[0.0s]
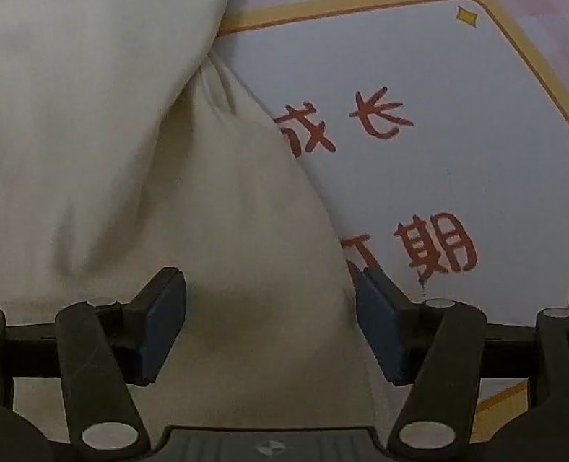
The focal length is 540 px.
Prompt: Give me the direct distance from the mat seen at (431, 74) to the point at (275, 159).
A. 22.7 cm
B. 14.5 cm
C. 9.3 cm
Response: C

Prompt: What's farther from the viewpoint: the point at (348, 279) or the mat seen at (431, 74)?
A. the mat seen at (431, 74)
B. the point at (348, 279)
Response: A

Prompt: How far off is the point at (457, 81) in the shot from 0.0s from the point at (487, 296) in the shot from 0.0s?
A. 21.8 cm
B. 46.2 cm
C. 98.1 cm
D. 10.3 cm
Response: D

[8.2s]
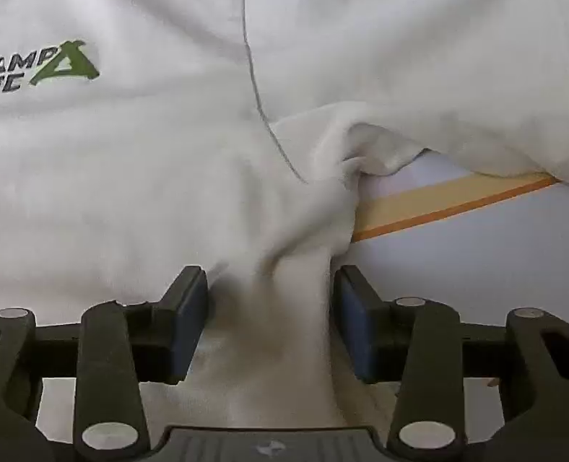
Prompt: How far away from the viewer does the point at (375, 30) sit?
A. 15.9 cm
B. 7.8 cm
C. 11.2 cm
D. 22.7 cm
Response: D

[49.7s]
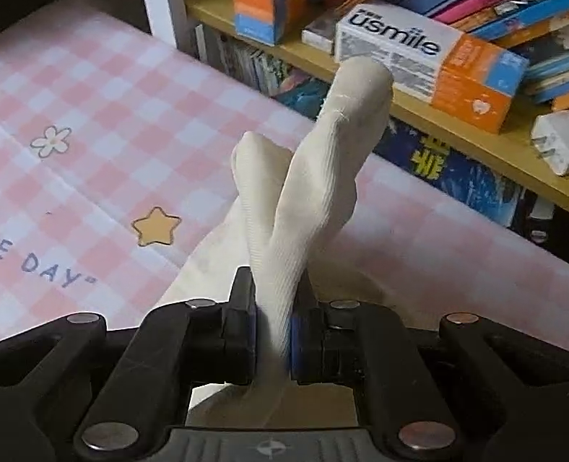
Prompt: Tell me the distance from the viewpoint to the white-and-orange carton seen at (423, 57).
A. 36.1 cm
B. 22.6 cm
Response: A

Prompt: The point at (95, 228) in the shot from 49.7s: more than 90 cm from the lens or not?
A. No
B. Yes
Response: A

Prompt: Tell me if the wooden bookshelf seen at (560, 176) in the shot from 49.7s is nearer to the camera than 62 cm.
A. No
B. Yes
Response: B

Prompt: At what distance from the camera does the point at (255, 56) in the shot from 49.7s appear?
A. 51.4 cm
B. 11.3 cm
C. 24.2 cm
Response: A

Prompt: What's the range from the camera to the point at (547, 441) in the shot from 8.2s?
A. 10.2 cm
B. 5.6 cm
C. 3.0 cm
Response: B

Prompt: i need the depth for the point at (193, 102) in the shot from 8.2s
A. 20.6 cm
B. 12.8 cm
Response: A

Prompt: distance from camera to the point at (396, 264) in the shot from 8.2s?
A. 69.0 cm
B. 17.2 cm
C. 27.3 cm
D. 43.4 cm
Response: B

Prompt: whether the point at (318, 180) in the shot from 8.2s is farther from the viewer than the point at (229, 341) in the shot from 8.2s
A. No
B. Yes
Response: B

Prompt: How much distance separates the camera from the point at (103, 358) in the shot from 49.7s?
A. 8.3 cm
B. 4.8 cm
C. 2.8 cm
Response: A

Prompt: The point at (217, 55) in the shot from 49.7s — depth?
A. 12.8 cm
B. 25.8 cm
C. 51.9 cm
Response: C

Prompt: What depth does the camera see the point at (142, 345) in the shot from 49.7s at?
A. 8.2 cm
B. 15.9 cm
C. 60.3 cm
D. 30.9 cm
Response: A

